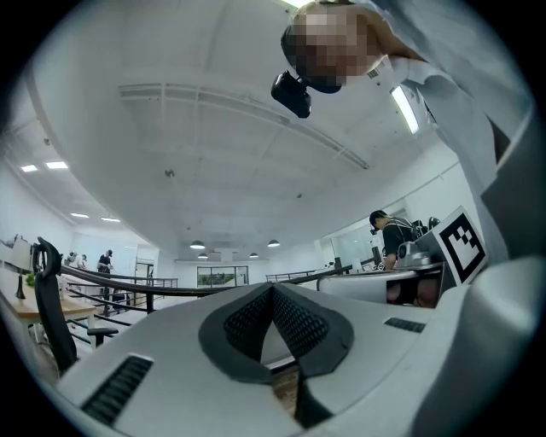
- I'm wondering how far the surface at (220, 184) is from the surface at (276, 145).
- 1.89 m
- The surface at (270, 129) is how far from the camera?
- 2.19 m
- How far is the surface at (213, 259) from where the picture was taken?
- 6.88 m
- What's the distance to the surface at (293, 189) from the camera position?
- 4.09 m
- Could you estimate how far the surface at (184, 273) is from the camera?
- 6.00 m
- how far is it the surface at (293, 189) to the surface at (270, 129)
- 2.18 m
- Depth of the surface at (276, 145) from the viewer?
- 2.56 m
